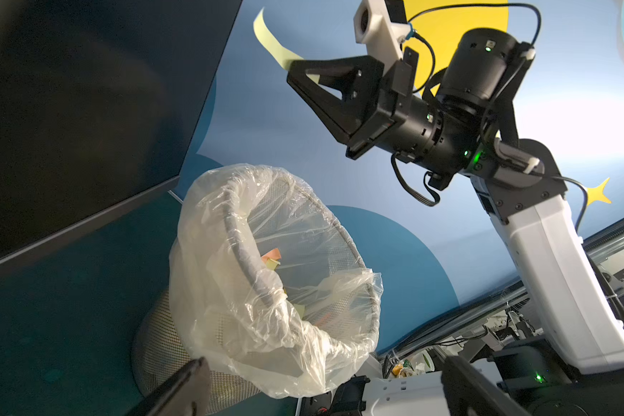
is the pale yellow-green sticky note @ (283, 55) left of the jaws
Yes
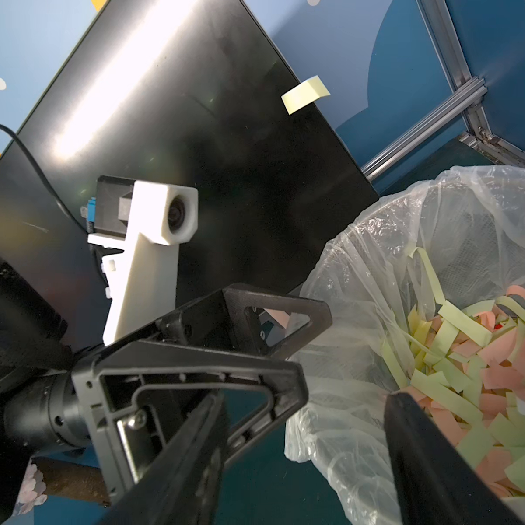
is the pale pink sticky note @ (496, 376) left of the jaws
No
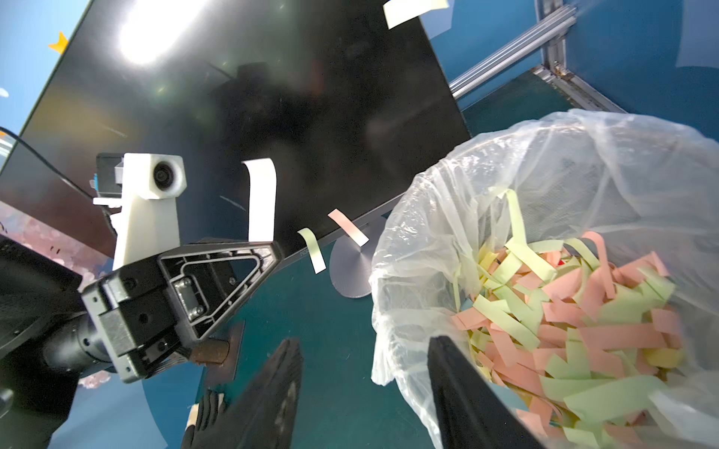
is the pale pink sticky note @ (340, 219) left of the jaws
Yes
